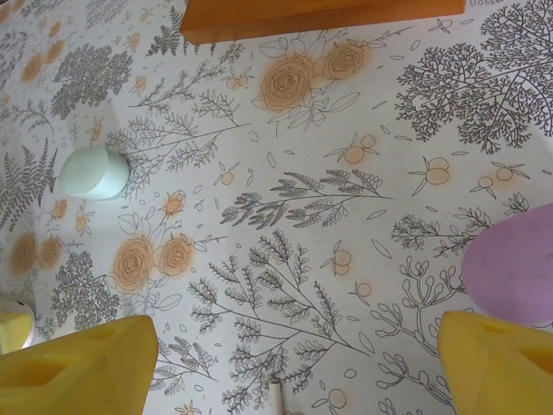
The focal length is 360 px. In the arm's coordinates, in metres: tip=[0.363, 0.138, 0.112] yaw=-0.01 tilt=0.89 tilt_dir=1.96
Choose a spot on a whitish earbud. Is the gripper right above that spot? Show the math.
Whitish earbud: at (274, 396)
Spot straight below the gripper: (382, 329)
Error right in the image ≈ -0.059 m
Error up in the image ≈ -0.032 m
Image right, in the arm's axes = (cos(yaw), sin(yaw)) = (cos(-0.01), sin(-0.01)) = (1.000, -0.010)
Image up, in the arm's axes = (-sin(yaw), cos(yaw)) = (0.010, 1.000)
Move = error right × image right + error up × image up = -0.059 × (1.000, -0.010) + (-0.032) × (0.010, 1.000) = (-0.059, -0.031) m
New position = tip + move = (0.363, 0.138) + (-0.059, -0.031) = (0.304, 0.107) m
Distance to move = √((-0.059)² + (-0.031)²) = 0.067 m
Lined up (within 0.02 m)? 0.067 ≥ 0.02, so no
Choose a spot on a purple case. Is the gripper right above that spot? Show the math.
Purple case: at (531, 261)
Spot straight below the gripper: (382, 329)
Error right in the image ≈ 0.066 m
Error up in the image ≈ 0.023 m
Image right, in the arm's axes = (cos(yaw), sin(yaw)) = (cos(-0.01), sin(-0.01)) = (1.000, -0.010)
Image up, in the arm's axes = (-sin(yaw), cos(yaw)) = (0.010, 1.000)
Move = error right × image right + error up × image up = 0.066 × (1.000, -0.010) + 0.023 × (0.010, 1.000) = (0.066, 0.022) m
New position = tip + move = (0.363, 0.138) + (0.066, 0.022) = (0.429, 0.160) m
Distance to move = √(0.066² + 0.022²) = 0.070 m
Lined up (within 0.02 m)? 0.070 ≥ 0.02, so no
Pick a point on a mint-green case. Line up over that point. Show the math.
Mint-green case: at (93, 172)
Spot straight below the gripper: (382, 329)
Error right in the image ≈ -0.202 m
Error up in the image ≈ 0.118 m
Image right, in the arm's axes = (cos(yaw), sin(yaw)) = (cos(-0.01), sin(-0.01)) = (1.000, -0.010)
Image up, in the arm's axes = (-sin(yaw), cos(yaw)) = (0.010, 1.000)
Move = error right × image right + error up × image up = -0.202 × (1.000, -0.010) + 0.118 × (0.010, 1.000) = (-0.201, 0.120) m
New position = tip + move = (0.363, 0.138) + (-0.201, 0.120) = (0.162, 0.258) m
Distance to move = √((-0.201)² + 0.120²) = 0.234 m
Already lined up (within 0.02 m)? 0.234 ≥ 0.02, so no
